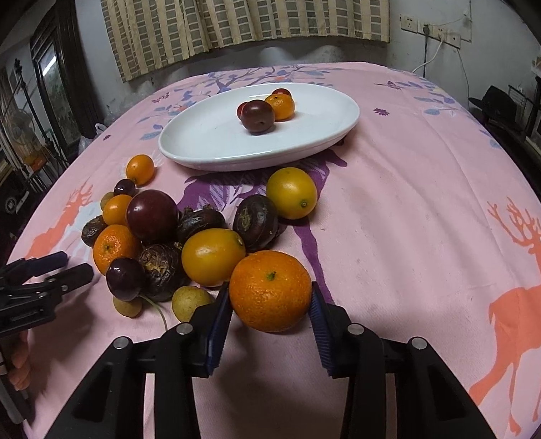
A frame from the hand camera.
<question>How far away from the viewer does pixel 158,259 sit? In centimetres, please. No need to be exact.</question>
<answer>Roughly 13 cm</answer>
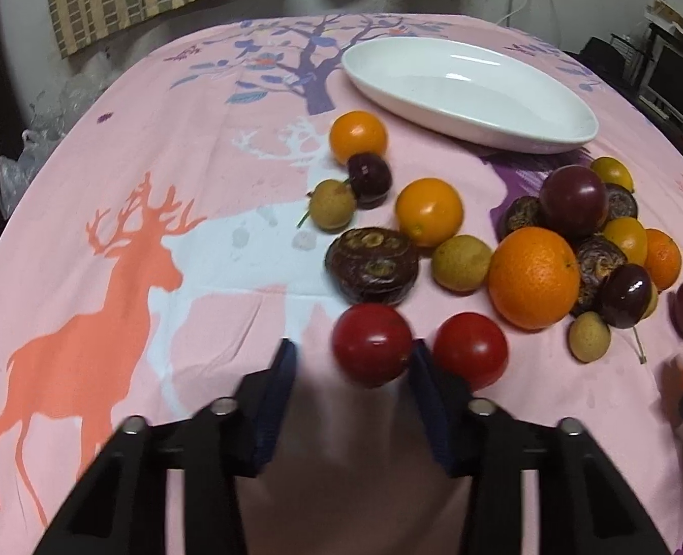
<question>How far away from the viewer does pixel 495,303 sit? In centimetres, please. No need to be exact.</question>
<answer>Roughly 13 cm</answer>
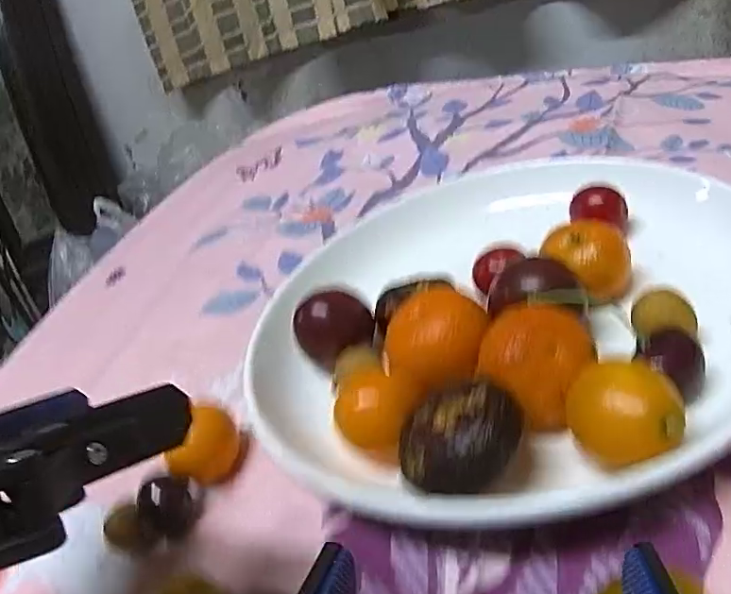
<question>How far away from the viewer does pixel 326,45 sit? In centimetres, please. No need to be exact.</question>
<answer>Roughly 116 cm</answer>
